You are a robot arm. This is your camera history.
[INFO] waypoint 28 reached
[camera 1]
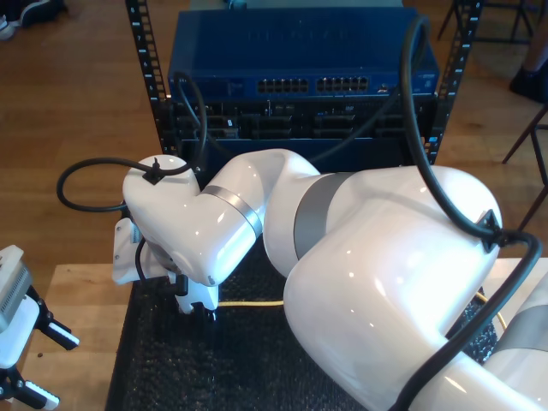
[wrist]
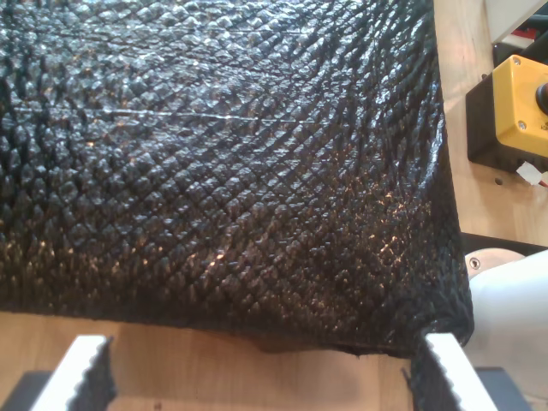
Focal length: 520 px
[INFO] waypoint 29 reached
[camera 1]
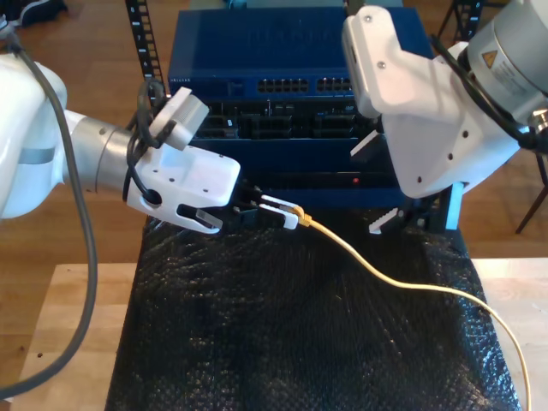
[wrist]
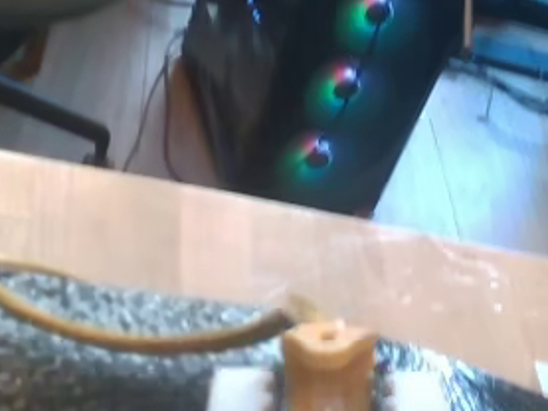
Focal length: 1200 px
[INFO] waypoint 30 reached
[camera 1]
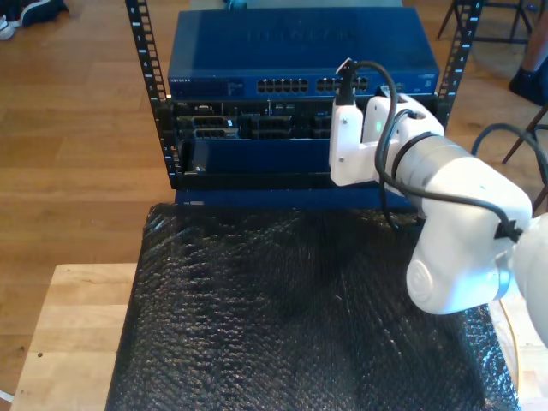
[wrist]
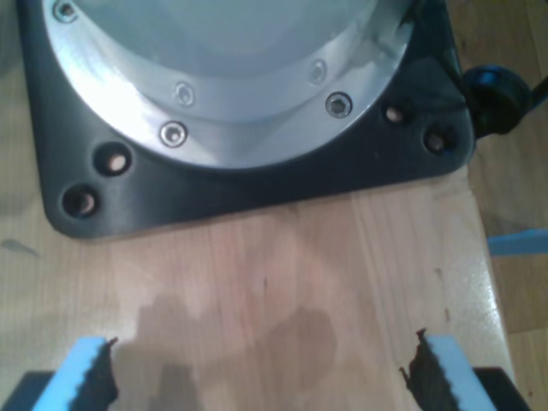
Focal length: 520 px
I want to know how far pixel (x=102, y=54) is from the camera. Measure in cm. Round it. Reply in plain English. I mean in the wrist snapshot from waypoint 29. Roughly 207 cm from the viewpoint.
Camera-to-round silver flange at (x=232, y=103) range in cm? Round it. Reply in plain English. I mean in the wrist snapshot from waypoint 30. Roughly 12 cm from the viewpoint.
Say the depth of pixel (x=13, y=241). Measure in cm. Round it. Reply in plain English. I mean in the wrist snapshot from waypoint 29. I'd estimate 66 cm.
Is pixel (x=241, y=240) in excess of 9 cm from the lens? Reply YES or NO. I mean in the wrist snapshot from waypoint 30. YES.
